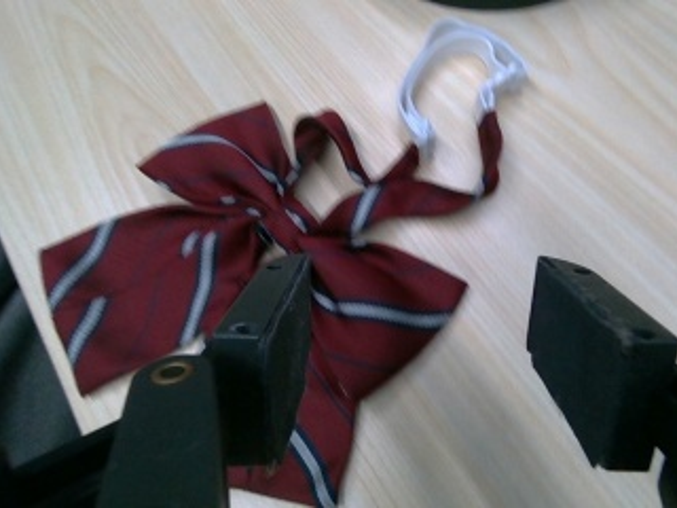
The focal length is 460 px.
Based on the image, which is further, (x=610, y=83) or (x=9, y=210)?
(x=9, y=210)

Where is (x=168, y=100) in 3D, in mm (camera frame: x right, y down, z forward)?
(-78, -71, 218)

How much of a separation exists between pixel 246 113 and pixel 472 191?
0.102 m

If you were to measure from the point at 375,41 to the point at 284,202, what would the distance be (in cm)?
9.5

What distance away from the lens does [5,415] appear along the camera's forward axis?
255 mm

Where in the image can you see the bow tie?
(246, 255)

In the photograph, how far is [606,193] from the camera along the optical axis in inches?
6.70

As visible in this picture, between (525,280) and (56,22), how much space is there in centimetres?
26.1

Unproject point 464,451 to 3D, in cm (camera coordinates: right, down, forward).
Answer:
(4.2, 6.5, 14.8)

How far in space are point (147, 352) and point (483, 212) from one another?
0.136 m

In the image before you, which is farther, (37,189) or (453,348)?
(37,189)

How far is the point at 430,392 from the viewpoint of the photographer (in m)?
0.156

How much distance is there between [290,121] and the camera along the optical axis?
0.203 m

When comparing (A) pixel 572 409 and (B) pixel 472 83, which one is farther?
(B) pixel 472 83

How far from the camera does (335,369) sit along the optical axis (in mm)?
153

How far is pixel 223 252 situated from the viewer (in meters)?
0.177

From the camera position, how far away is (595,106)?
183mm

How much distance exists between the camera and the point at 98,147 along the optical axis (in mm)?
215
